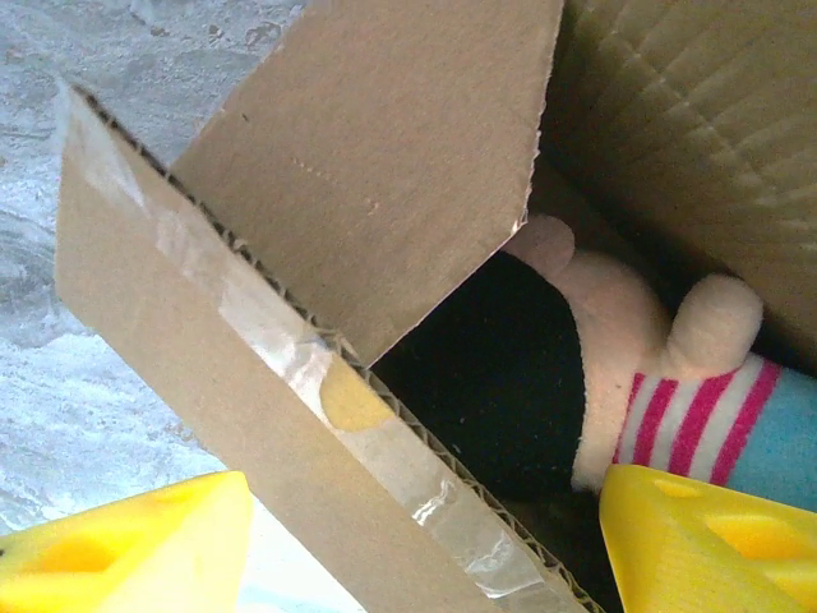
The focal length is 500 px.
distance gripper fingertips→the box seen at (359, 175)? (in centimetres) 6.5 centimetres
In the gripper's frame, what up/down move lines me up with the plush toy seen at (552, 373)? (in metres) 0.022 metres down
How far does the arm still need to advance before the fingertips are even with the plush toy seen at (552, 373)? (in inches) 3.0 inches
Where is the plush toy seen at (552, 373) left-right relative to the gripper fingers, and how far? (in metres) 0.045 metres right
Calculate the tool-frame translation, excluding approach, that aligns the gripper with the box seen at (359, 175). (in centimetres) 1.3 centimetres left / 5.1 centimetres up
